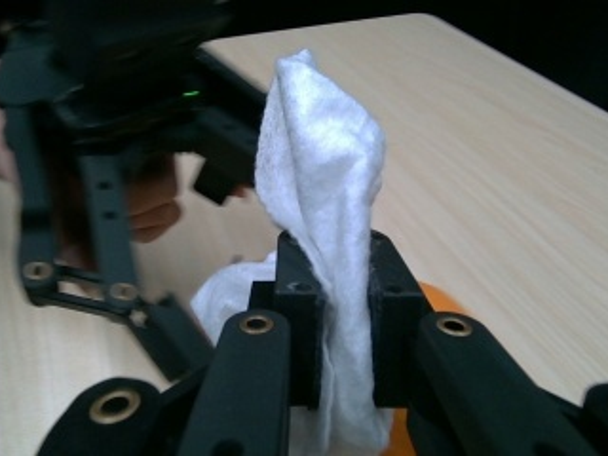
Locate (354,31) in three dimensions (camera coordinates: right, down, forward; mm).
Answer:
(69, -271, 570)

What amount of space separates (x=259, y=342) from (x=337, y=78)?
44.7 cm

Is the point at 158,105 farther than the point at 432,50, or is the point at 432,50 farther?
the point at 432,50

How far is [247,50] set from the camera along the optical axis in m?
0.50

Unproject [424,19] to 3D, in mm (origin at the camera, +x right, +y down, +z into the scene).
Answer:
(181, -313, 624)

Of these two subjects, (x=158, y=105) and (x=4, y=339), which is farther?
(x=4, y=339)

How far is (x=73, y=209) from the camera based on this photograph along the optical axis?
142 mm

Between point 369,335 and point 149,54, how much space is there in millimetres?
113

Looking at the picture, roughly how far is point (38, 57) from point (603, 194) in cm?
41.9

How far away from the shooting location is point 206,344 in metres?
0.12

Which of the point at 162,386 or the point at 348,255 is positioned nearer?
the point at 348,255

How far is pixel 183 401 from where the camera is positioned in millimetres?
62

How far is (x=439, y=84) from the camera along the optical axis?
0.48 metres

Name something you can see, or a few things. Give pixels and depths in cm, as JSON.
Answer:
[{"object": "white wipe", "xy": [323, 179], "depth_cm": 8.5}]

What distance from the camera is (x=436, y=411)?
0.215 ft

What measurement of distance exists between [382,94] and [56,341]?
1.254ft

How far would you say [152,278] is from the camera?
0.26 meters

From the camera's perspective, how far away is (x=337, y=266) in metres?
0.08
